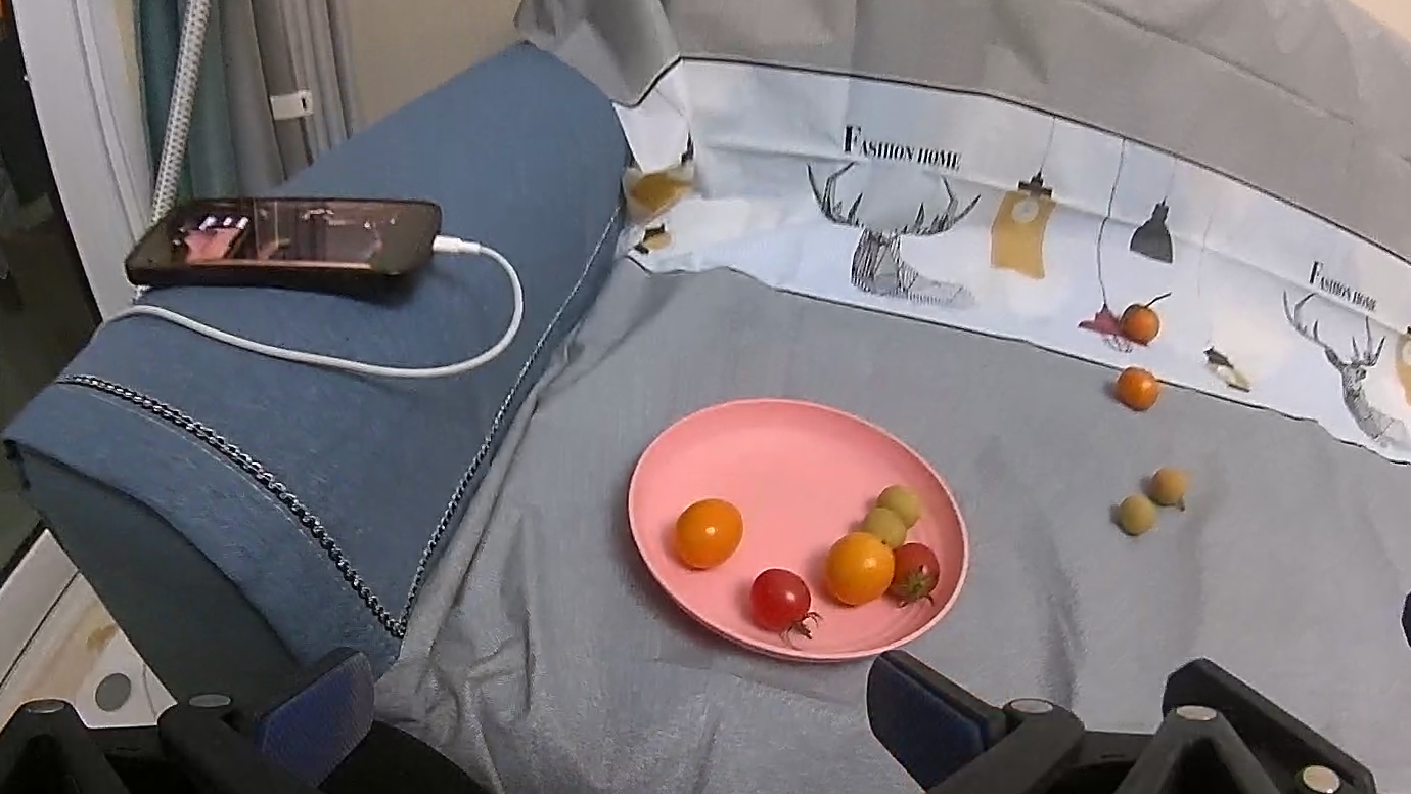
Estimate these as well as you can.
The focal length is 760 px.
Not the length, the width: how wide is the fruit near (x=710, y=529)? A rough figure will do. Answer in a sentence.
It measures about 38mm.
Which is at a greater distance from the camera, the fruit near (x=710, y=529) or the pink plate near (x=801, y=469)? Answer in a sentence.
It's the pink plate.
